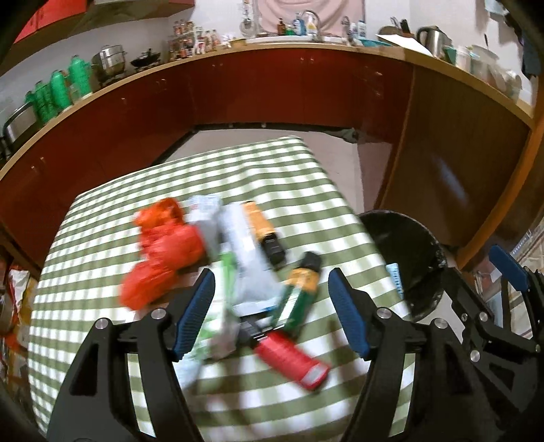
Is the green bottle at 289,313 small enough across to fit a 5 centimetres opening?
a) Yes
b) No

a)

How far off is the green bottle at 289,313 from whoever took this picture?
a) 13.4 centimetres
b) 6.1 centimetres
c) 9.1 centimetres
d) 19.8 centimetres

a)

